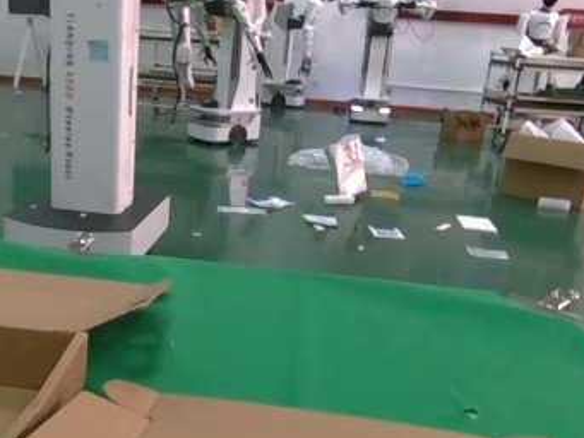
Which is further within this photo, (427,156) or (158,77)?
(158,77)

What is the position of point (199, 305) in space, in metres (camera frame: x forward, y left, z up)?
(0.660, 0.092, -0.086)

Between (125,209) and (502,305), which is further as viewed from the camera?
(125,209)

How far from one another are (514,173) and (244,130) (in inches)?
82.91

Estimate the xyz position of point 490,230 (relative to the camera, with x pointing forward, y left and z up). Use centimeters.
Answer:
(399.4, -110.7, -7.2)

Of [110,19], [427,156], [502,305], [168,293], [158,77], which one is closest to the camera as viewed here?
[168,293]

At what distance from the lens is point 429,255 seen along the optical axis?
11.334ft

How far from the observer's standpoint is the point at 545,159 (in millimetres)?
4846

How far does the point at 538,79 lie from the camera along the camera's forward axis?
671.8 cm

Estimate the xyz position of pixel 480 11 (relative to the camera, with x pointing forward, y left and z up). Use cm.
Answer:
(702.1, -180.1, 201.2)

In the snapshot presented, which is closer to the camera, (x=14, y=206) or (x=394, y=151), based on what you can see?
(x=14, y=206)

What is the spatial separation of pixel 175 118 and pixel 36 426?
6.084m

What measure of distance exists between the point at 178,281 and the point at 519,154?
4567 mm

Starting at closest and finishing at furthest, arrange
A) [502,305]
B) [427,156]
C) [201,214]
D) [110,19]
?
[502,305] → [110,19] → [201,214] → [427,156]

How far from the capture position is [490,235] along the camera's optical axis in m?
3.884

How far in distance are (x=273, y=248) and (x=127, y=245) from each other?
993 mm

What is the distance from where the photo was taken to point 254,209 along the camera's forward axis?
12.819 feet

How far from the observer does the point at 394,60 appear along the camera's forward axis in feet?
23.557

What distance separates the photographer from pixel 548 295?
3091 millimetres

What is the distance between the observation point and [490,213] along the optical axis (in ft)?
14.394

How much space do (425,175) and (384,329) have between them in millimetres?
4659

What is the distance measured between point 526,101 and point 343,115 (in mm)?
1752

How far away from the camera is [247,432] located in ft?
1.438
